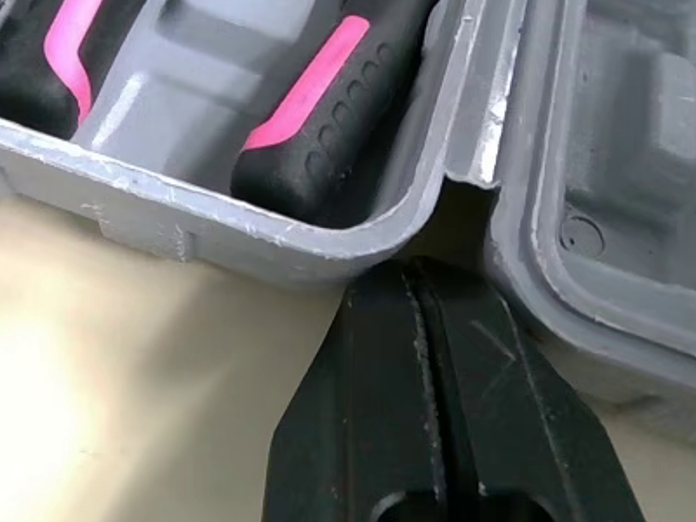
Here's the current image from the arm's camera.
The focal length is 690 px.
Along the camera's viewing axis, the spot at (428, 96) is 0.094 m out.
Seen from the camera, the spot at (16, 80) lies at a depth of 0.088 m.
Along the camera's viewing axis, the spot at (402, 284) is 0.081 m out.
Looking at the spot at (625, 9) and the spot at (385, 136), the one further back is the spot at (625, 9).
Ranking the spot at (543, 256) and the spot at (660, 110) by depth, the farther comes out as the spot at (660, 110).
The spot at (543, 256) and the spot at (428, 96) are 0.028 m apart.
